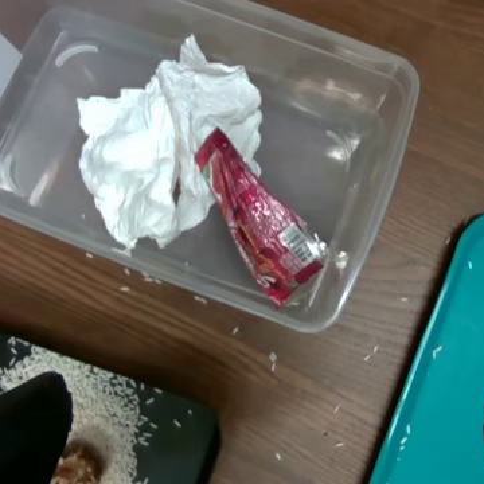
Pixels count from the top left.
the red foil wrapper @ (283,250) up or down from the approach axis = down
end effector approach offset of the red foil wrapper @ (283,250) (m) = 0.24
